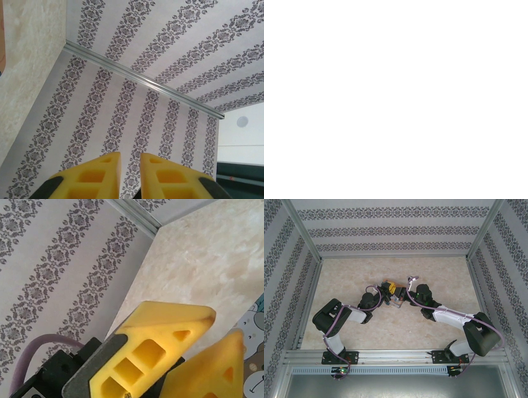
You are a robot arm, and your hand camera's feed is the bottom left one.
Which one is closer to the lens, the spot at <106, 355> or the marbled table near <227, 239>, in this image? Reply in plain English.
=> The spot at <106, 355> is the nearer one.
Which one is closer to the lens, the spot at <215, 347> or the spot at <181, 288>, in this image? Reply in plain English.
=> The spot at <215, 347> is the nearer one.
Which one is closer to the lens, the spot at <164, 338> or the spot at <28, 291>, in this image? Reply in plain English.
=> The spot at <164, 338> is the nearer one.
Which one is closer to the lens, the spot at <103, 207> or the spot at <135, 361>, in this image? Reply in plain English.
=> The spot at <135, 361> is the nearer one.
